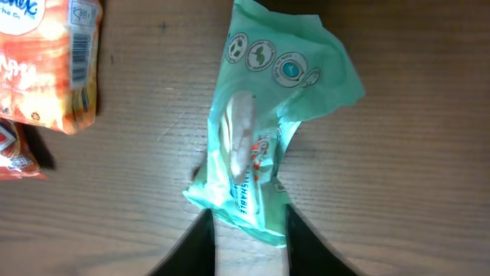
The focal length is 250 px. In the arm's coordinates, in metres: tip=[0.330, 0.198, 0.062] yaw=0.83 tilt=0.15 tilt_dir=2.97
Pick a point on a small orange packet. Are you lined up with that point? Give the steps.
Small orange packet: pixel (19, 165)
Going straight down, the gripper lands at: (252, 157)
Offset right in the picture ≈ -0.150 m
Offset up in the picture ≈ -0.005 m
Picture right, in the arm's axes = (cos(yaw), sin(yaw)) = (cos(0.83), sin(0.83)) = (0.675, 0.738)
Picture up, in the arm's axes = (-sin(yaw), cos(yaw)) = (-0.738, 0.675)
Move = offset right · picture right + offset up · picture up = -0.150 · (0.675, 0.738) + (-0.005) · (-0.738, 0.675) = (-0.098, -0.114) m
Target = tip + move = (0.330, 0.198) + (-0.098, -0.114) = (0.232, 0.084) m
Length of the move = √((-0.098)² + (-0.114)²) = 0.150 m
Lined up (within 0.02 m)? 0.150 ≥ 0.02, so no
